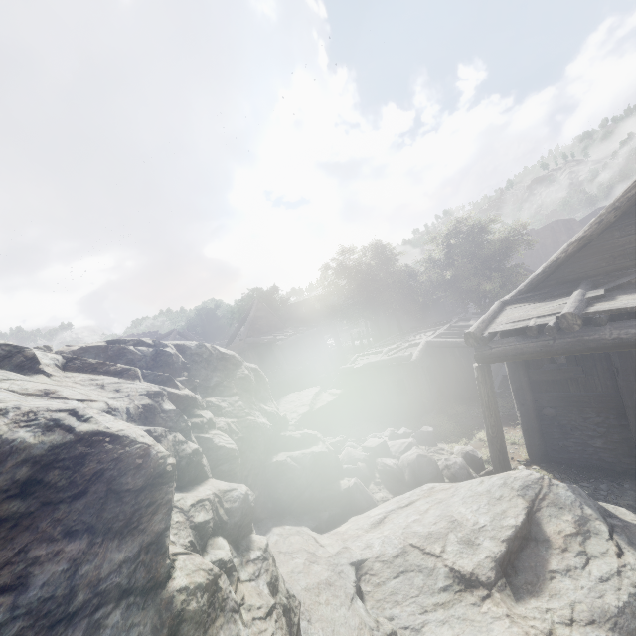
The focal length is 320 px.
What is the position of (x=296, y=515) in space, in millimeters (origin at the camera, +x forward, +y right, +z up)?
(7434, -499, -4611)

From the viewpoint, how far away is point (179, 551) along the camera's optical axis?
1.69 meters

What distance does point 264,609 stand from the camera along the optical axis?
2275 mm

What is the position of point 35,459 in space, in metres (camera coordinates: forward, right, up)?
(1.16, -1.03, -0.52)

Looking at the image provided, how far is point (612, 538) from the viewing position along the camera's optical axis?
5.01 m

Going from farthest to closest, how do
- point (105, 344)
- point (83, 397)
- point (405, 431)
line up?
point (405, 431)
point (105, 344)
point (83, 397)

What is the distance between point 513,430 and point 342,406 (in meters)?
8.34

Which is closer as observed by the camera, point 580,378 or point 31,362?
point 31,362

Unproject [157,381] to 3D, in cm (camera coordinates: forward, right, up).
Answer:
(466, -235, -92)

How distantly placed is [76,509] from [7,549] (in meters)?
0.20

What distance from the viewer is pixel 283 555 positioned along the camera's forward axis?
5219mm

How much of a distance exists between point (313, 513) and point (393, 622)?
3692 millimetres

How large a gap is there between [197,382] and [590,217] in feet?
262

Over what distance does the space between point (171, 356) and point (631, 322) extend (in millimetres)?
9121

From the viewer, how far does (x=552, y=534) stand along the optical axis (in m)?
5.21

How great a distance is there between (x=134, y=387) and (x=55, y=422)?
228 cm

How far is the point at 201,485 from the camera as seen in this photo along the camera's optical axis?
322 centimetres

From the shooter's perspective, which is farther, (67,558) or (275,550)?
(275,550)

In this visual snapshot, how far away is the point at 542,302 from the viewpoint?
343 inches

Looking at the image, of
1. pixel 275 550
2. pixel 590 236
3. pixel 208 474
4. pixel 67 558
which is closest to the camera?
pixel 67 558

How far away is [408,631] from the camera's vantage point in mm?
4195

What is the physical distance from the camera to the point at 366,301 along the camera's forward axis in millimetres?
32219

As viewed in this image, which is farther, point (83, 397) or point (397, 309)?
point (397, 309)
